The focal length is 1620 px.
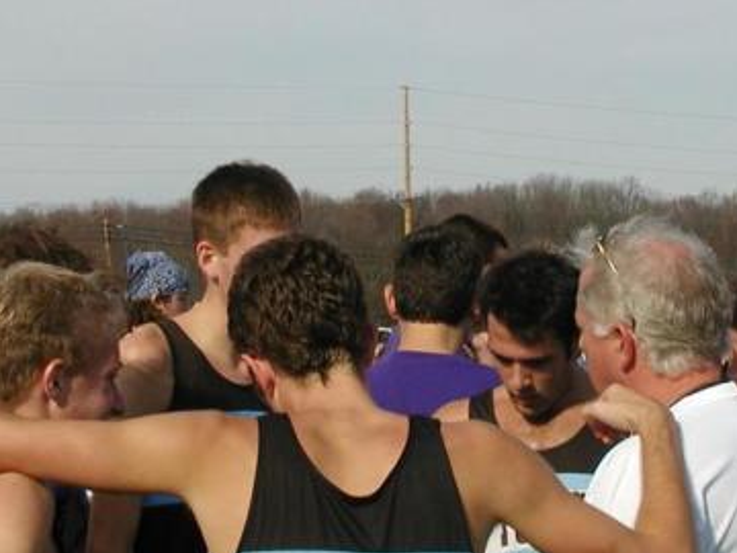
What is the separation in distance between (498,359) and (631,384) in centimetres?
125

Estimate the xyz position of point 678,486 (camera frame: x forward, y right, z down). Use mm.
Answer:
(2959, 574, 387)

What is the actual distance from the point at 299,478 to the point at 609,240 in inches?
33.6

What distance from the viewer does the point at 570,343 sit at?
4.49 meters

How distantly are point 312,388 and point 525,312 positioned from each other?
1448 millimetres

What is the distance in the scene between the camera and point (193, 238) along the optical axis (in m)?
4.74

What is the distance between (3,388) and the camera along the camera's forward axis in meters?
3.34

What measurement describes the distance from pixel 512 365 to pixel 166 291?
10.2ft

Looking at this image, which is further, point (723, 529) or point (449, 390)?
point (449, 390)

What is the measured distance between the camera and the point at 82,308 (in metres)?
3.41

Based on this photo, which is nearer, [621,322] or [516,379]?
[621,322]

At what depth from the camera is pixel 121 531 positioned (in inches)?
164

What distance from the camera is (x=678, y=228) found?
3.38 meters

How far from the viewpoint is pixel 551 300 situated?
14.7 ft

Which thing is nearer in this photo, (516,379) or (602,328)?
(602,328)

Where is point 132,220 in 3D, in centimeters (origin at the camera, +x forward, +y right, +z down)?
(4594, -662, -156)

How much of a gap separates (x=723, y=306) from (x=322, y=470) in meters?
0.89

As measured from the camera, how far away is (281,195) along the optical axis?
4.74 metres

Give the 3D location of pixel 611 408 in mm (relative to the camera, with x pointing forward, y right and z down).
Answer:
(3060, 462, 251)

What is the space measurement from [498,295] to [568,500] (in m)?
1.60

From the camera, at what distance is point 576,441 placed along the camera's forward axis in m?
4.48
